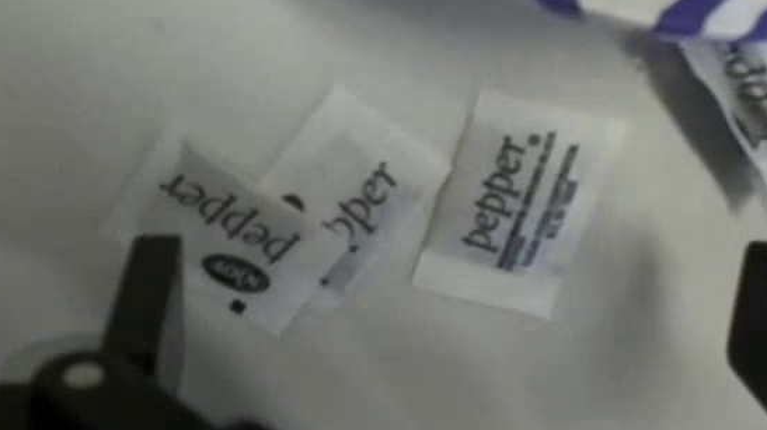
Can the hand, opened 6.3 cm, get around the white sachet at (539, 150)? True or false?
True

